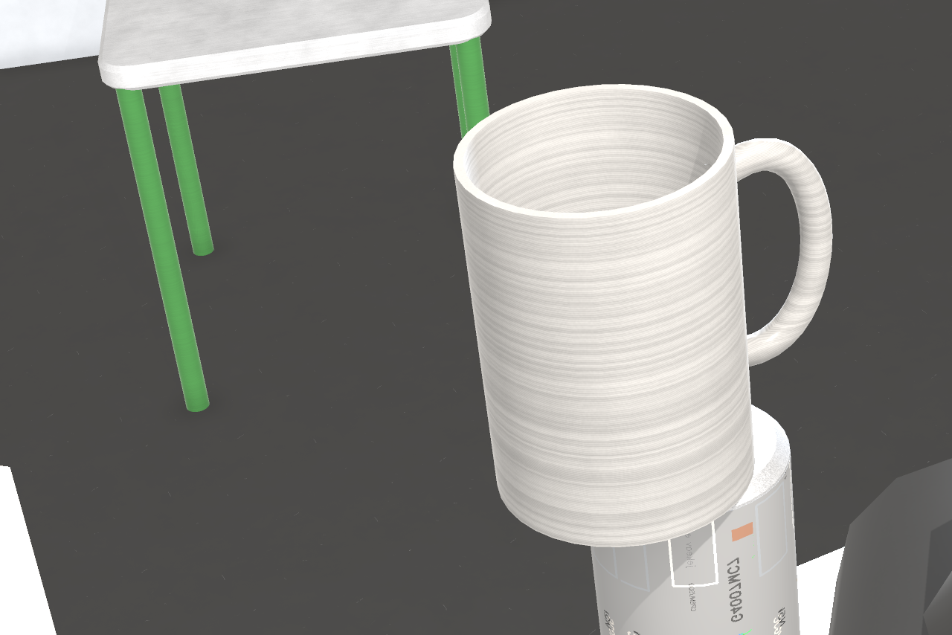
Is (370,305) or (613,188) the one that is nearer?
(613,188)

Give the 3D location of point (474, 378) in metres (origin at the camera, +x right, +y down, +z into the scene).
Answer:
(-0.001, 0.073, 2.711)

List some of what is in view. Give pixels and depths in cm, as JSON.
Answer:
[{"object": "mug", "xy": [622, 305], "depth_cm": 62.9}]

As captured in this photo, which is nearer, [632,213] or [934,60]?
[632,213]

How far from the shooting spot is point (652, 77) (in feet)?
10.956

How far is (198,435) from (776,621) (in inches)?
78.67

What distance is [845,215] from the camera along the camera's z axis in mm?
2935

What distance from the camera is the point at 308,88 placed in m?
3.447

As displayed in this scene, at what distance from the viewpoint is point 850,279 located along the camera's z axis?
2.801 meters

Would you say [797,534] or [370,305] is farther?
[370,305]

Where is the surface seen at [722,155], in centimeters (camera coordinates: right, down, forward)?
(6.9, -4.5, 63.5)

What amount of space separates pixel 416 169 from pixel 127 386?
0.602 metres

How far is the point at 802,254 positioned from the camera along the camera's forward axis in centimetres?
69.8

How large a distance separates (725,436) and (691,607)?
0.223 ft

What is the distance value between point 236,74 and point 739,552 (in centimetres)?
185.7

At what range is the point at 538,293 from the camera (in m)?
0.632

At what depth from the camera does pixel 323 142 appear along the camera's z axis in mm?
3286

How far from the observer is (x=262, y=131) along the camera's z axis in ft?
10.951
